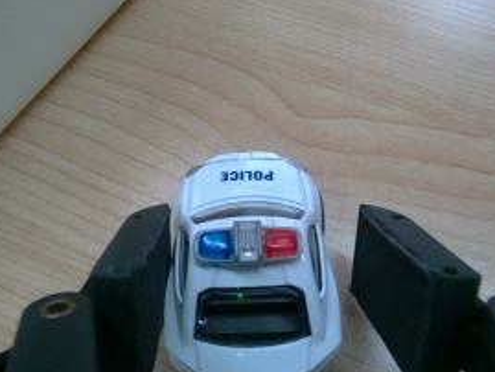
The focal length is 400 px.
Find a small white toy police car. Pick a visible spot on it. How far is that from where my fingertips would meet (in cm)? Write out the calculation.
Where the fingertips would meet: at (260, 244), depth: about 11.2 cm
Small white toy police car: at (253, 310), depth: about 8.4 cm
Forward = object depth - fingertip depth = 8.4 - 11.2 = -2.8 cm
Right of the fingertips: about -0.4 cm
Down from the fingertips: about 1.2 cm
Distance = sqrt(forward^2 + right^2 + down^2) = sqrt((-2.8)^2 + (-0.4)^2 + 1.2^2) = 3.1 cm
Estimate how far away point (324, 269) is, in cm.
8.6
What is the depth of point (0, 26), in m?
0.119
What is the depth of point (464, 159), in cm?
12.8
